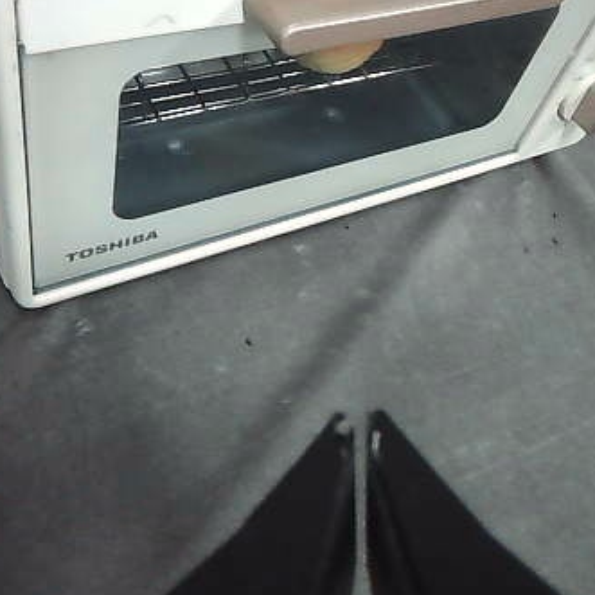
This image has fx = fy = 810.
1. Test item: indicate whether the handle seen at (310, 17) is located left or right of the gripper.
Left.
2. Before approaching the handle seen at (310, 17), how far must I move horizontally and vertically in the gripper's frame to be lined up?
Left 0.7 inches / up 1.8 inches.
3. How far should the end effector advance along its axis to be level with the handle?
Approximately 6.5 inches.
